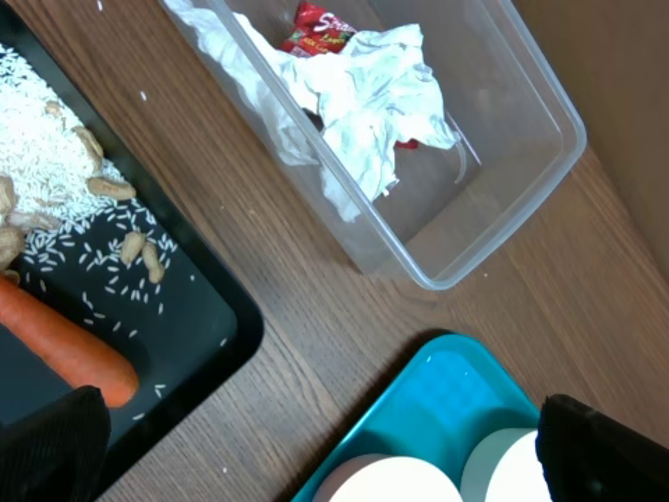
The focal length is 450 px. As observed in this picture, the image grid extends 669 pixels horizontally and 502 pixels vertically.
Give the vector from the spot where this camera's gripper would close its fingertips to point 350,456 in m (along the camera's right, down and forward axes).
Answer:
(0.015, 0.124, 0.252)

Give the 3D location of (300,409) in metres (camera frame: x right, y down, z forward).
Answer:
(-0.026, 0.119, 0.338)

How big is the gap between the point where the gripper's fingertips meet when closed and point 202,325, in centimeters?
23.9

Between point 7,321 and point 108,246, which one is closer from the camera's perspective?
point 7,321

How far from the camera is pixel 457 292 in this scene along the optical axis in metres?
0.401

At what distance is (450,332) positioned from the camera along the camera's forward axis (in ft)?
1.295

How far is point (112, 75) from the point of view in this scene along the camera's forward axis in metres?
0.310

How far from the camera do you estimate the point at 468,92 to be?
384 millimetres

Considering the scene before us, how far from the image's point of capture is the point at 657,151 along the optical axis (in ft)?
1.434

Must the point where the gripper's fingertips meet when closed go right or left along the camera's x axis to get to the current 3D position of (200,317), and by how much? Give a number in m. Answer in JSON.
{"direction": "left", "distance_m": 0.091}

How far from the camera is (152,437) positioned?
28.7cm

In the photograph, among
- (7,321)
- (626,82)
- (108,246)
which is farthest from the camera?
(626,82)

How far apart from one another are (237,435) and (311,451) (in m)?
0.058

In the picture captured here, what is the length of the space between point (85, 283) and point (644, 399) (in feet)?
1.773

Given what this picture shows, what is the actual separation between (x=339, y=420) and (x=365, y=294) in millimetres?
99

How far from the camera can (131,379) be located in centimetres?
27.4

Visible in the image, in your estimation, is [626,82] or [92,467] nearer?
[92,467]

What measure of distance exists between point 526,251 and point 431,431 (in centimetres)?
19.1

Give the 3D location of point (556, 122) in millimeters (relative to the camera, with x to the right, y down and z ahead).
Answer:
(166, -97, 341)

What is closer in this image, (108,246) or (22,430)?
(22,430)

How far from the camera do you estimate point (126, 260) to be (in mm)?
298

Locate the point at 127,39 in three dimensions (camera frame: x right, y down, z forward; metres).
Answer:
(-0.147, -0.150, 0.316)

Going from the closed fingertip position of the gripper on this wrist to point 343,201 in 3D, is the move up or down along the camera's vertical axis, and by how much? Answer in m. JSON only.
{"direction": "up", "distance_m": 0.067}

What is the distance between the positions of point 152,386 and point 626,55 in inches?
18.99

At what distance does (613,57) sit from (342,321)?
0.349 meters

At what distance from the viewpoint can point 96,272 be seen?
0.958 ft

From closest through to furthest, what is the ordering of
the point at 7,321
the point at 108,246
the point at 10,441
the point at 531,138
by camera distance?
the point at 10,441 < the point at 7,321 < the point at 108,246 < the point at 531,138
